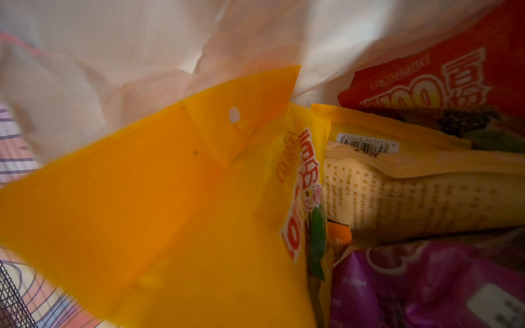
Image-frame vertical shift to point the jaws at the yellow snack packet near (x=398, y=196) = up
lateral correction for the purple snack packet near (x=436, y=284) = right
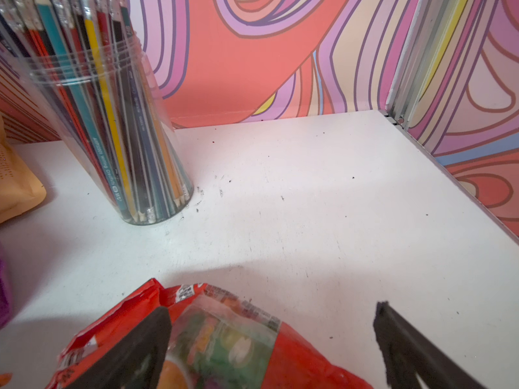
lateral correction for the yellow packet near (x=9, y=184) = left
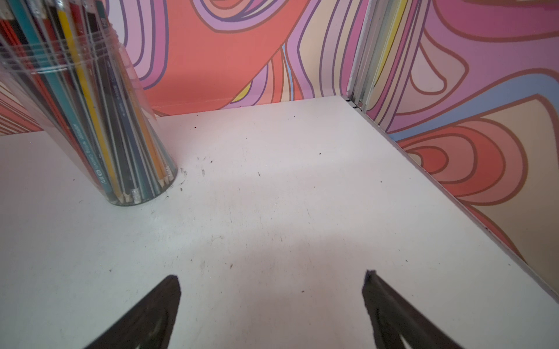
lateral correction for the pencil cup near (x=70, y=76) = left
